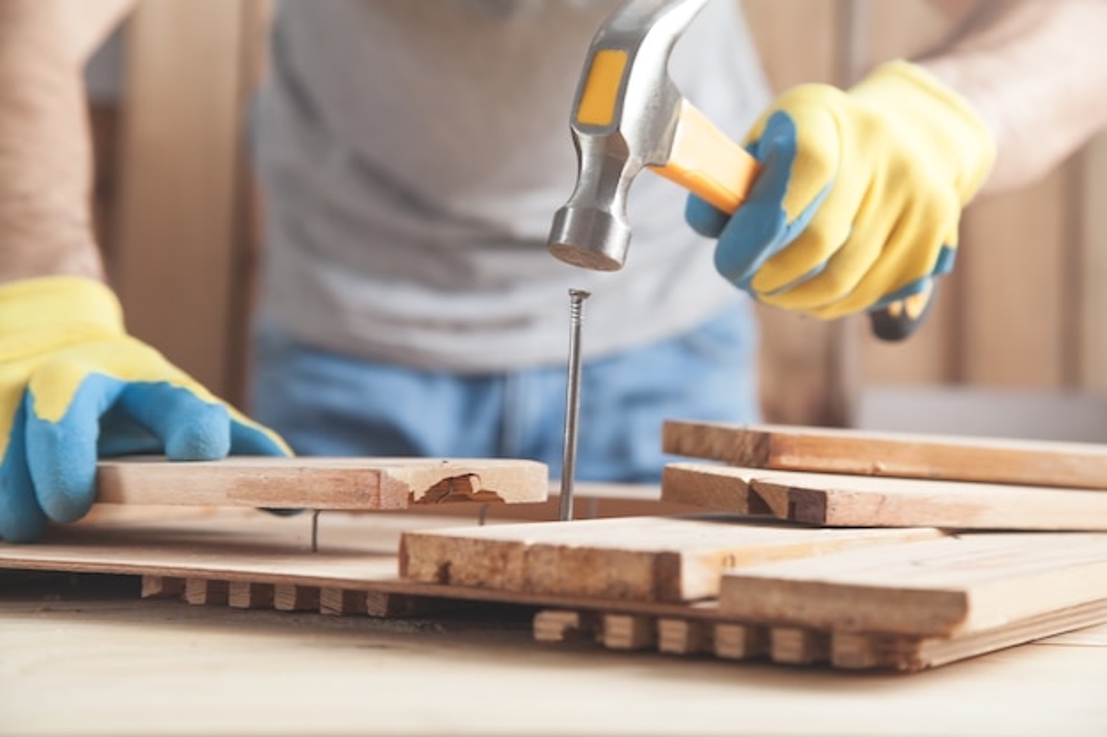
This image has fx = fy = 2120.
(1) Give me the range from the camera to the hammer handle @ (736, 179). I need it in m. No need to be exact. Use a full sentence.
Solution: In this image, the depth of the hammer handle @ (736, 179) is roughly 0.96 m.
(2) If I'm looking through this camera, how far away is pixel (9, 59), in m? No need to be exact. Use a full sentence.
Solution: Seen from the camera, pixel (9, 59) lies at a depth of 1.27 m.
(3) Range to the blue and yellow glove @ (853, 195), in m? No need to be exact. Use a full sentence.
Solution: The blue and yellow glove @ (853, 195) appears at a camera distance of 0.99 m.
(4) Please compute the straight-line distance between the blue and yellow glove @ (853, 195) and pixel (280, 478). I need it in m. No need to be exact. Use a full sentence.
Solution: A straight line from the blue and yellow glove @ (853, 195) to pixel (280, 478) would be 0.31 m long.
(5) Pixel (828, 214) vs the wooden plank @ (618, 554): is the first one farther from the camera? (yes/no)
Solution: Yes
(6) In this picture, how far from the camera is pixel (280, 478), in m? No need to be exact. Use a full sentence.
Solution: The distance between the lens and pixel (280, 478) is 0.86 m.
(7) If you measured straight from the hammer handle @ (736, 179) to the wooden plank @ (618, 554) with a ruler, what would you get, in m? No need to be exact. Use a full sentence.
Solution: Taking depth into account, the hammer handle @ (736, 179) and the wooden plank @ (618, 554) are 0.26 m apart.
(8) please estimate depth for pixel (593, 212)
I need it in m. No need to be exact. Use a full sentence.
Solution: The camera sees pixel (593, 212) at a depth of 0.87 m.
